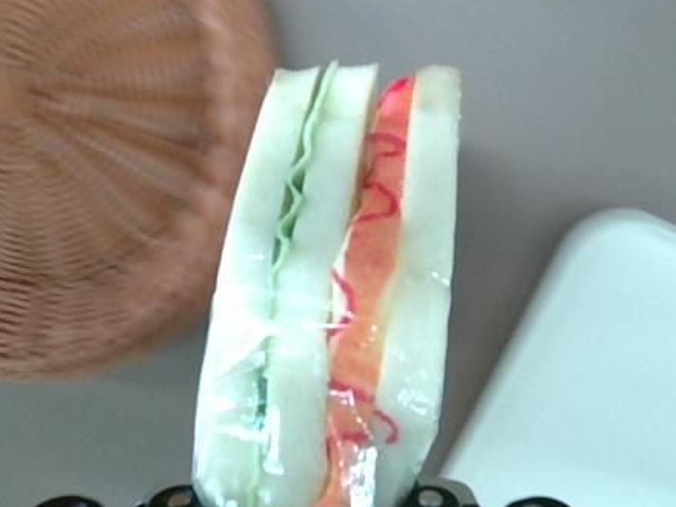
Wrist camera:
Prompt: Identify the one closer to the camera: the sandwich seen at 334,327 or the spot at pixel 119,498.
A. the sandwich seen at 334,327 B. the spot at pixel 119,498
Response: A

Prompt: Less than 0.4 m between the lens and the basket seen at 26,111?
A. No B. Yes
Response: B

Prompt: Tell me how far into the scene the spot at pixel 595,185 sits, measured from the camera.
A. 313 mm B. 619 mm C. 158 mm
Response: A

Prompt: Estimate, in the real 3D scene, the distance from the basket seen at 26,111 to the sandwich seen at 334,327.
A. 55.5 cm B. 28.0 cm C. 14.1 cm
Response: B

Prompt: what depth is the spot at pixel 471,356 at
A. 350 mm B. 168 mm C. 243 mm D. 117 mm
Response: A

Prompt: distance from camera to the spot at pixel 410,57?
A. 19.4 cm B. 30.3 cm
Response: B

